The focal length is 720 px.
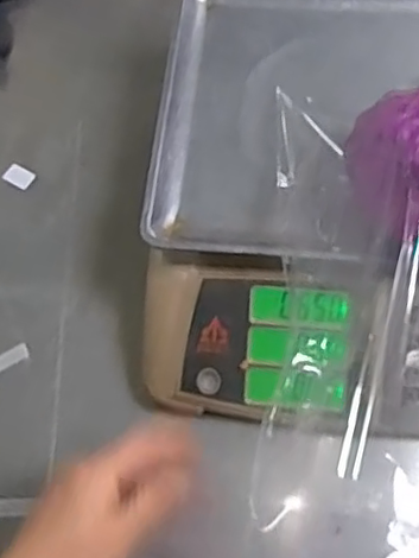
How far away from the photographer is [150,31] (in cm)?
66.3

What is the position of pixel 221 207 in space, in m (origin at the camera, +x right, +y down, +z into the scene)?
(0.009, -0.053, 0.517)

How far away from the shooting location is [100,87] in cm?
66.4

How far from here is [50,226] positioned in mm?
628

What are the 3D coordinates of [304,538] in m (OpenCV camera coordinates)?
(0.069, 0.180, 0.546)

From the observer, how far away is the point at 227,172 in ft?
1.717

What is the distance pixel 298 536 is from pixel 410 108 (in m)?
0.316

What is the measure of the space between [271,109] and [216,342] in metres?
0.177

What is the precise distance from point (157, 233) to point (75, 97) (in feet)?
0.776

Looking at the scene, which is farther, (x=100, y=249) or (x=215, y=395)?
(x=100, y=249)

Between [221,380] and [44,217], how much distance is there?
216 mm

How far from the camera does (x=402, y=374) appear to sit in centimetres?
52.2

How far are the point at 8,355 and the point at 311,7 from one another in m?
0.371

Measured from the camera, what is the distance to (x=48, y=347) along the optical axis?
601 mm

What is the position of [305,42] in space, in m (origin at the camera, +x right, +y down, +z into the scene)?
(0.078, -0.191, 0.555)

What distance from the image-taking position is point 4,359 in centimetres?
60.0

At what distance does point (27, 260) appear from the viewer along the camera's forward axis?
0.622 metres

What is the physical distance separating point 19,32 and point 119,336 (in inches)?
13.36

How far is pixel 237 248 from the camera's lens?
0.495 meters
